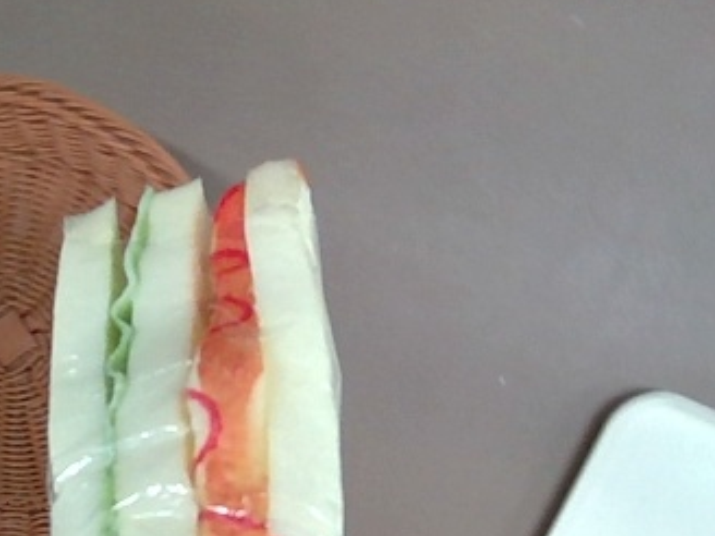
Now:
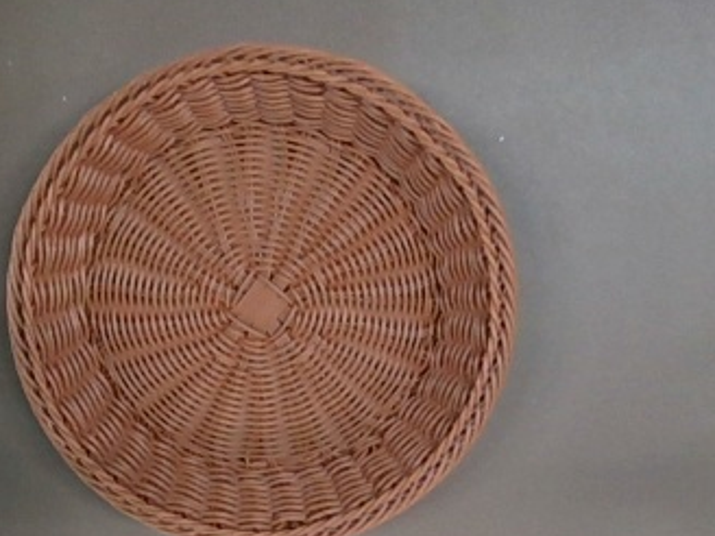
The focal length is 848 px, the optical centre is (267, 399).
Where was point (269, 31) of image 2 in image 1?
[97, 75]
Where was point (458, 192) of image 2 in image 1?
hidden
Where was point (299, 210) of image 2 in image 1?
hidden
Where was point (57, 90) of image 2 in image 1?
out of view
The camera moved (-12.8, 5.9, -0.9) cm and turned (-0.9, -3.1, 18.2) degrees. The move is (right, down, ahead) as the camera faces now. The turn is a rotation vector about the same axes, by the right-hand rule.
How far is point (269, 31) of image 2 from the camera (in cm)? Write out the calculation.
Match in image 1: (97, 75)
Lens distortion: small
Without the rotation = (97, 75) rotated by (0.9, 3.1, -18.2) degrees = (49, 126)
Parallax in x = 49 - 269 = -220 px
Pixels from centre = 49 - 267 = -218 px
Depth = (focal length * move right - pixels from centre * move ahead) / parallax = (848 * (-12.8) - (-218) * (-0.9)) / (-220) = (-10854.4 - 196.2) / (-220) = -11050.6 / (-220) = 50.2 cm
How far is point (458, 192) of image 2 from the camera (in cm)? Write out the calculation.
Match in image 1: hidden, so can't triangulate
Estimated depth ~ 47.2 cm
